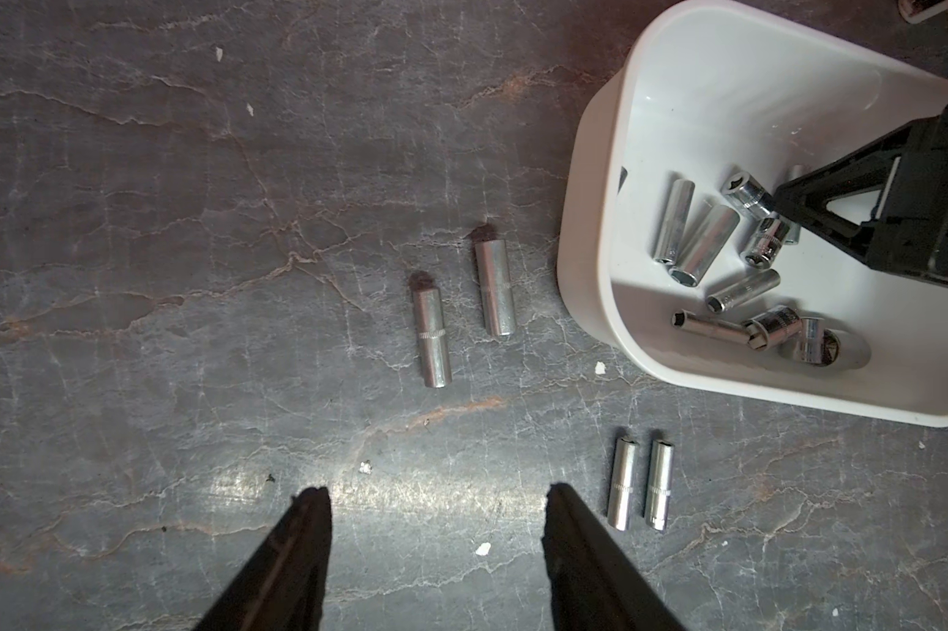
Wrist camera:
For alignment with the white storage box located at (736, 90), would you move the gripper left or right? From what I can see, right.
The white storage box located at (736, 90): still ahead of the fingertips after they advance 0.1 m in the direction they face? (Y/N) Y
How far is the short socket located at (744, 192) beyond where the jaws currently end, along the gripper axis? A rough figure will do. 18 cm from the fingertips.
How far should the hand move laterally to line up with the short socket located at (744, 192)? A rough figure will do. Probably 19 cm right.
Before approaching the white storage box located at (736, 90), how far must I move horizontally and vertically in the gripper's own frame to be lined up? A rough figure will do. Move 17 cm right and 7 cm up.
